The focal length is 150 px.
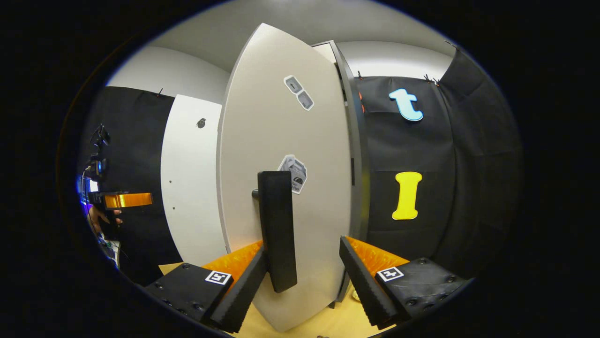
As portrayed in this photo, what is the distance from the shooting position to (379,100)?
703mm

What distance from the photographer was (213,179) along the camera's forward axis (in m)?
0.487

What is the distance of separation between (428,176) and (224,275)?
0.903m

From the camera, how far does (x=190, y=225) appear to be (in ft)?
1.231

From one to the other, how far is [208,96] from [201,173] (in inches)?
55.77

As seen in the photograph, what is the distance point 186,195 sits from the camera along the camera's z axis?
38.4 cm

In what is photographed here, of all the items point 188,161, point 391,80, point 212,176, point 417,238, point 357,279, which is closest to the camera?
point 357,279

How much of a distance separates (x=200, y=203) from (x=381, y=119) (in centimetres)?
97.6

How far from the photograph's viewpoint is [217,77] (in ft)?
4.147

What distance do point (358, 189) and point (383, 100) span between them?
0.803 meters

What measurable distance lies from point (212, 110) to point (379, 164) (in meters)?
0.842

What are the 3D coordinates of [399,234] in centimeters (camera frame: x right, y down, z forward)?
(54.9, 39.0, 63.6)

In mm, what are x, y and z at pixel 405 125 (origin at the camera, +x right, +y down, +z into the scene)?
(580, -302, 643)

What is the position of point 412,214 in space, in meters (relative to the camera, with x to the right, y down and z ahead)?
(0.604, 0.257, 0.615)

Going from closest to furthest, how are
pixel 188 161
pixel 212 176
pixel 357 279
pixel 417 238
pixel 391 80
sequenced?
pixel 357 279 → pixel 188 161 → pixel 212 176 → pixel 417 238 → pixel 391 80

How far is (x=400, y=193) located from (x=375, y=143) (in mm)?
332

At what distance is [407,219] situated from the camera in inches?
24.57

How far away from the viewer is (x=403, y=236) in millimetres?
623

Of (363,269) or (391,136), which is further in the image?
(391,136)

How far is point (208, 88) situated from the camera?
1.194 metres

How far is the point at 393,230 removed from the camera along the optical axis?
65.2 centimetres

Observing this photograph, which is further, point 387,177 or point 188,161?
point 387,177
